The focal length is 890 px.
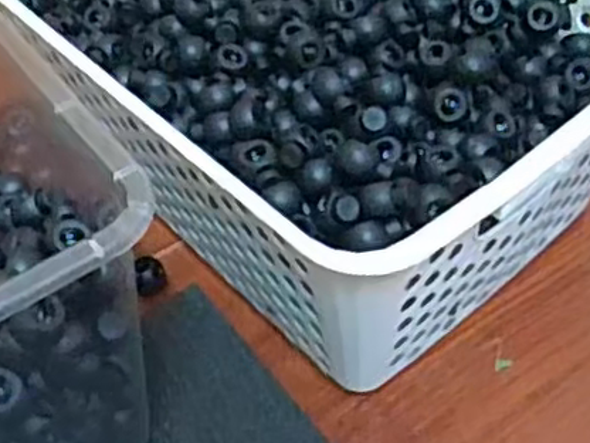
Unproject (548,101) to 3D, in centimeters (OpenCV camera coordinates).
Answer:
(11.1, -5.3, 38.6)

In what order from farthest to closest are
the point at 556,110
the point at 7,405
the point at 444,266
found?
the point at 556,110
the point at 444,266
the point at 7,405

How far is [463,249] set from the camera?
0.35 metres

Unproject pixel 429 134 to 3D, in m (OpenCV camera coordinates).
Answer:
(0.057, -0.037, 0.377)

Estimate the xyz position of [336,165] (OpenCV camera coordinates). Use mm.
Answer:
(17, -22, 349)

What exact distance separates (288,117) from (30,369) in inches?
5.85

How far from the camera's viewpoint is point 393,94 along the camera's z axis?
37.3 cm

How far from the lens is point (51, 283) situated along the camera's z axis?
10.06 inches

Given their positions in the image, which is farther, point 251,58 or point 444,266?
point 251,58

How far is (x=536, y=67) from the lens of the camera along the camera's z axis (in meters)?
0.40

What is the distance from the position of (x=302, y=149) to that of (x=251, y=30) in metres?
0.08

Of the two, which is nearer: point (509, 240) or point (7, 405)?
point (7, 405)

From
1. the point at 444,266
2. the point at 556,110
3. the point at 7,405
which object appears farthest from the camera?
the point at 556,110

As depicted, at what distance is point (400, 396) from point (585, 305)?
10.2 cm

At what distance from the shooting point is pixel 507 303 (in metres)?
0.42

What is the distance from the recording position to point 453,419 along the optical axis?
1.282ft

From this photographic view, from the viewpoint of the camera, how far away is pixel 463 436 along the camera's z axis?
38.6 centimetres

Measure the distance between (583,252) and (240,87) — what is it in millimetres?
193

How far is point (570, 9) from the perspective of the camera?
42.0 cm

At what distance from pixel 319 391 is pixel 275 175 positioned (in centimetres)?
11.0

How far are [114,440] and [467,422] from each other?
14.9 cm

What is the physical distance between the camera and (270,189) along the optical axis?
346mm
